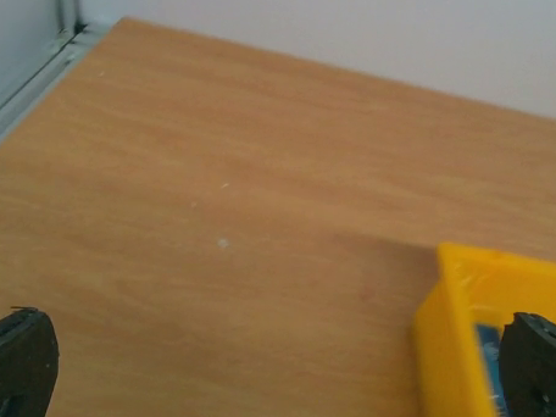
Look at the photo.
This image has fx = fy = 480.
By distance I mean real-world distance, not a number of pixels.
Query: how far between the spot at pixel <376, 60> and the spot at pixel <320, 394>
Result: 0.405 m
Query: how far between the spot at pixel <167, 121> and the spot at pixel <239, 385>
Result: 0.256 m
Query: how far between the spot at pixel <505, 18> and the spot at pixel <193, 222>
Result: 0.406 m
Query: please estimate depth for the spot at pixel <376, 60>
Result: 0.563 m
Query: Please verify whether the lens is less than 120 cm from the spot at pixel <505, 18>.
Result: yep
